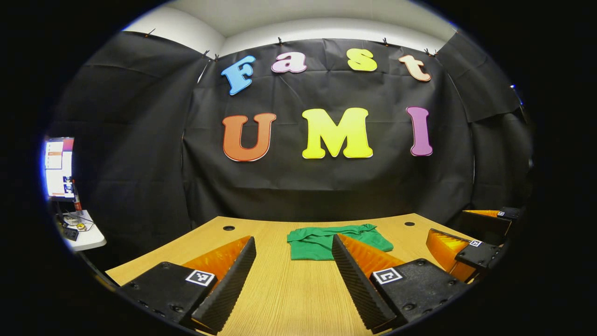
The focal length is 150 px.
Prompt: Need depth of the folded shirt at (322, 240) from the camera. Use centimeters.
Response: 48.4 cm

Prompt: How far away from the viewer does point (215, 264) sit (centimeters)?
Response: 8.0 cm

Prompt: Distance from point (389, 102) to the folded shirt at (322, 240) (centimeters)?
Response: 82.2 cm

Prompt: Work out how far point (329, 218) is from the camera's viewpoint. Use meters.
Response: 0.689 m

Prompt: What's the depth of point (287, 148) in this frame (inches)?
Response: 28.1 in

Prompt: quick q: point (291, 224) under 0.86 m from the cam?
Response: Yep

